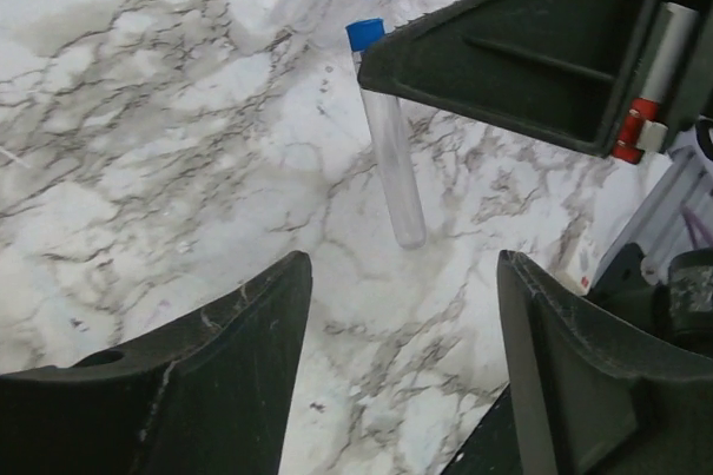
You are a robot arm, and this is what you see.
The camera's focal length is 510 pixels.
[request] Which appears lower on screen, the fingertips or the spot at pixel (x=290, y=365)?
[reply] the spot at pixel (x=290, y=365)
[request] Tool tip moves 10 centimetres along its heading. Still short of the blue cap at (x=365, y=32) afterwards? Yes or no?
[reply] no
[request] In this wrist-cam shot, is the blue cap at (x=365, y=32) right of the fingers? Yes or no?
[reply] no
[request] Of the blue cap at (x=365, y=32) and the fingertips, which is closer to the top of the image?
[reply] the blue cap at (x=365, y=32)
